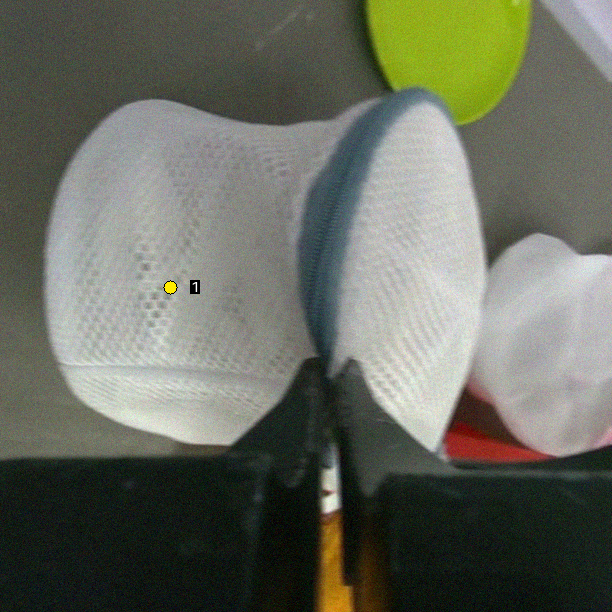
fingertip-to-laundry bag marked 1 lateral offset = left 5.2 cm
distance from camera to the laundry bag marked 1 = 16.0 cm
